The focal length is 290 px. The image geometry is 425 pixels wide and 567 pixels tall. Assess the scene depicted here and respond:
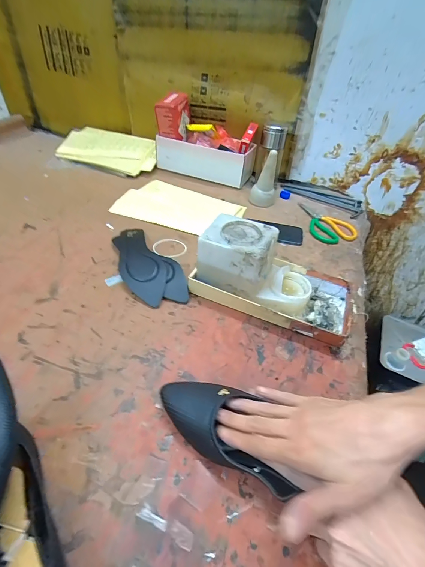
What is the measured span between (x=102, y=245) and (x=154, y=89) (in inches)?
21.63

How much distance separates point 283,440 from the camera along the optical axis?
0.969 ft

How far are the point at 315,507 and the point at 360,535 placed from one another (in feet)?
0.144

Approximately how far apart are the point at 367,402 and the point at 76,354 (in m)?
0.385

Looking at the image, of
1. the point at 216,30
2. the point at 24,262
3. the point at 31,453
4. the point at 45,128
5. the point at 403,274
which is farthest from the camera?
the point at 45,128

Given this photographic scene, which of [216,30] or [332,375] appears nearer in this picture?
[332,375]

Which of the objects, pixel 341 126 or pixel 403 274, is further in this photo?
pixel 403 274

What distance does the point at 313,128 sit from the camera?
794 mm

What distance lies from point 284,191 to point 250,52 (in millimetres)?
358

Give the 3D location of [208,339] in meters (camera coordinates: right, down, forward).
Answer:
(-0.006, 0.091, 0.460)

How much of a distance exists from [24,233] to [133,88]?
1.883 feet

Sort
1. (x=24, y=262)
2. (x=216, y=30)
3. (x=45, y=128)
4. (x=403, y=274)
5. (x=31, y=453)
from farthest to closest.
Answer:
1. (x=45, y=128)
2. (x=403, y=274)
3. (x=216, y=30)
4. (x=24, y=262)
5. (x=31, y=453)

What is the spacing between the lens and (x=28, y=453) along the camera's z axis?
1.049 feet

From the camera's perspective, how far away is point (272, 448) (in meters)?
0.296

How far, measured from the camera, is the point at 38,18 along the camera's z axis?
2.818 feet

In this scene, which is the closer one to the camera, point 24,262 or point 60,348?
point 60,348

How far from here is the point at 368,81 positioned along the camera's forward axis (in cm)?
70.7

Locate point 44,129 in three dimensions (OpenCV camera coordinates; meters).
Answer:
(-0.657, -0.599, 1.112)

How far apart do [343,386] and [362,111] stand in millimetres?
713

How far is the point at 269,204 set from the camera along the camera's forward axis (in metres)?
0.807

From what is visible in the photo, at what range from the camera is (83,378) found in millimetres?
397

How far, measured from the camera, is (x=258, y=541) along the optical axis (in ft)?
0.933

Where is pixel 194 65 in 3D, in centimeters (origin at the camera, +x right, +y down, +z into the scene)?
(-4.9, -59.8, 78.3)
